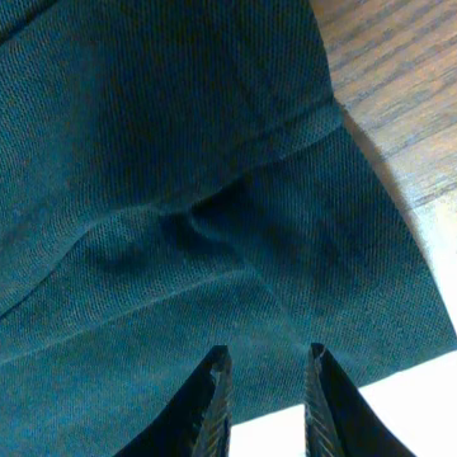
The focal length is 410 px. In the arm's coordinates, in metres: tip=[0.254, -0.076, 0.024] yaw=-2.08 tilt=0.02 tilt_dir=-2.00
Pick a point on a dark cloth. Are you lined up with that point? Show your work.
Dark cloth: pixel (133, 215)
Spot straight below the gripper: (266, 293)
Offset right in the picture ≈ -0.037 m
Offset up in the picture ≈ 0.027 m
Picture right, in the arm's axes = (cos(yaw), sin(yaw)) = (cos(-2.08), sin(-2.08)) = (-0.487, -0.873)
Picture up, in the arm's axes = (-sin(yaw), cos(yaw)) = (0.873, -0.487)
Move = offset right × picture right + offset up × picture up = -0.037 × (-0.487, -0.873) + 0.027 × (0.873, -0.487) = (0.042, 0.019) m
Target = tip + move = (0.254, -0.076) + (0.042, 0.019) = (0.296, -0.057) m
Distance to move = √(0.042² + 0.019²) = 0.046 m
Lined up (within 0.02 m)? 0.046 ≥ 0.02, so no
